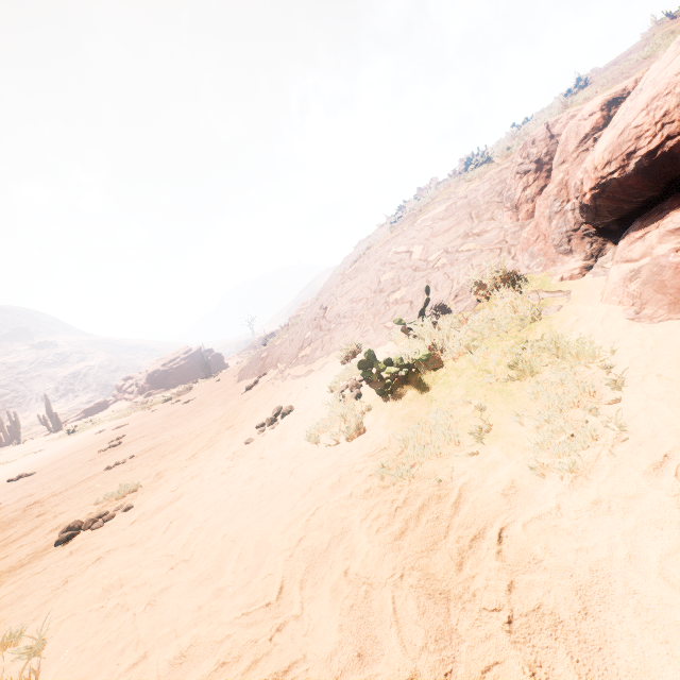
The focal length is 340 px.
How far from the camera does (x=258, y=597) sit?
6.62ft

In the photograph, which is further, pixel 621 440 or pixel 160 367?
pixel 160 367

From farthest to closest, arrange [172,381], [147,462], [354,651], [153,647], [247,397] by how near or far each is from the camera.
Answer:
[172,381]
[247,397]
[147,462]
[153,647]
[354,651]

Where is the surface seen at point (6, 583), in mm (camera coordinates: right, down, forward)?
(-3326, 2435, 3395)

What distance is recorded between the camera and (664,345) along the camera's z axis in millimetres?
2266

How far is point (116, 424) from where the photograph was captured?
17.7 m

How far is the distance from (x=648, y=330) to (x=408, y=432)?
192cm

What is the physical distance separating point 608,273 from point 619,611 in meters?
3.04

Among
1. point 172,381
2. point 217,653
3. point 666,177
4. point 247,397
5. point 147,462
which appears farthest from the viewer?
point 172,381

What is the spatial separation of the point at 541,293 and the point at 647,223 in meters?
1.07

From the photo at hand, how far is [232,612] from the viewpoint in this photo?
1.98 metres

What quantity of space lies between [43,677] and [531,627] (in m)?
2.73

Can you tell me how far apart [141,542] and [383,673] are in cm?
298

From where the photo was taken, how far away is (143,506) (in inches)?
170

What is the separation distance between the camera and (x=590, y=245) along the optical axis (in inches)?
145

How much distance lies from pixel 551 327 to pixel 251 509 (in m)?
3.22

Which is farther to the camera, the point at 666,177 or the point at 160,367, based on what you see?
the point at 160,367

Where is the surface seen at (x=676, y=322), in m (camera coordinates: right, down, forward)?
(2.35, -0.12, 2.38)

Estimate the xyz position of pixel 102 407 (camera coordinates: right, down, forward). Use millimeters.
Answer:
(-29247, 8310, 41875)

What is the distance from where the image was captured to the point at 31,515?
5.67m

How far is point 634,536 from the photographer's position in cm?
139

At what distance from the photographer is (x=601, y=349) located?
8.39 feet
